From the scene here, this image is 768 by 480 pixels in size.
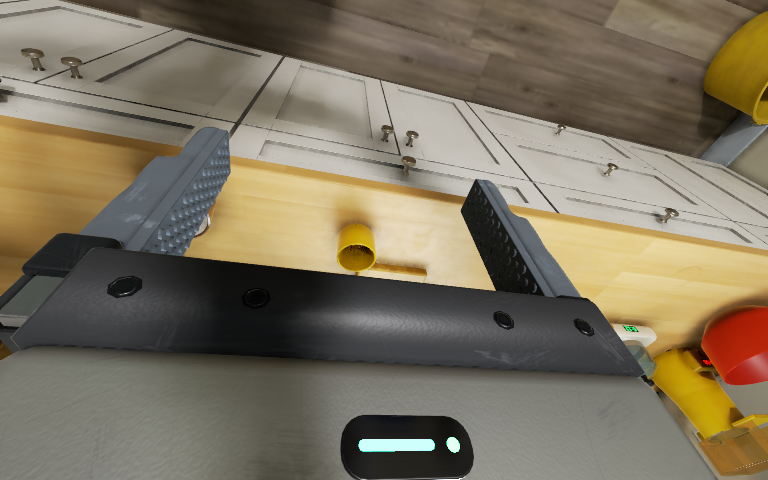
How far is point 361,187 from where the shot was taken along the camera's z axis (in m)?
0.516

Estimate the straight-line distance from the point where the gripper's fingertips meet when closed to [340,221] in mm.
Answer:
411

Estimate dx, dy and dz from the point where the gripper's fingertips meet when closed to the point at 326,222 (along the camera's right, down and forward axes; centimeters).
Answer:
(-8.7, 0.0, 40.5)

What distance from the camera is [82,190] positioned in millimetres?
478

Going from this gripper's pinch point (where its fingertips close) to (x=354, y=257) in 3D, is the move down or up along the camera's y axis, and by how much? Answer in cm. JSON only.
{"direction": "down", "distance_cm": 6.2}

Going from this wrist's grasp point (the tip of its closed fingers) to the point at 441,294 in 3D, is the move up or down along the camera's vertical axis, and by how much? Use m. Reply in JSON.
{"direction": "down", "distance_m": 0.042}

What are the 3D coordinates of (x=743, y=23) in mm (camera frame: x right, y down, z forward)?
(1385, -834, 1236)

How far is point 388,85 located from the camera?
1.128 meters

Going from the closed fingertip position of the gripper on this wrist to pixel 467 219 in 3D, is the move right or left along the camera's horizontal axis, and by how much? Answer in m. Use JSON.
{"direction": "right", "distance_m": 0.053}

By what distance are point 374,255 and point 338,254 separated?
2.33 inches

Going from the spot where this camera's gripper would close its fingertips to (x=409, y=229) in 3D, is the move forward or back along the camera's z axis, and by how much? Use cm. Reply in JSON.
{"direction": "forward", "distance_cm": 43.1}

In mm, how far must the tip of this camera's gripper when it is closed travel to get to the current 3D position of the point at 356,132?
654

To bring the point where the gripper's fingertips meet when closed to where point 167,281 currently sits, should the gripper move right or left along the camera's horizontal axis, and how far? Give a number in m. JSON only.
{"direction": "left", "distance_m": 0.026}

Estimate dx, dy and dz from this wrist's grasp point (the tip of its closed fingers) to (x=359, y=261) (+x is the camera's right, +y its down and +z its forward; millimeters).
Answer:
(-31, 68, 420)

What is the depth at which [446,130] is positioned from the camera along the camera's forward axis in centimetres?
93.5

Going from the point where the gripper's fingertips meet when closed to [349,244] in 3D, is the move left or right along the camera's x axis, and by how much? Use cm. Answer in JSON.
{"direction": "left", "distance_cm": 4.3}

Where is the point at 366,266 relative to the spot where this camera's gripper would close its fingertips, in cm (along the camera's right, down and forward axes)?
(-1.8, 7.6, 40.4)

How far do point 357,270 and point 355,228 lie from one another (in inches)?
2.88

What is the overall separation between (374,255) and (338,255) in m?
0.059

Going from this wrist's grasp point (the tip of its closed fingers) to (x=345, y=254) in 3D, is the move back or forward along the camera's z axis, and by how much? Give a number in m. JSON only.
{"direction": "forward", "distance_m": 0.422}
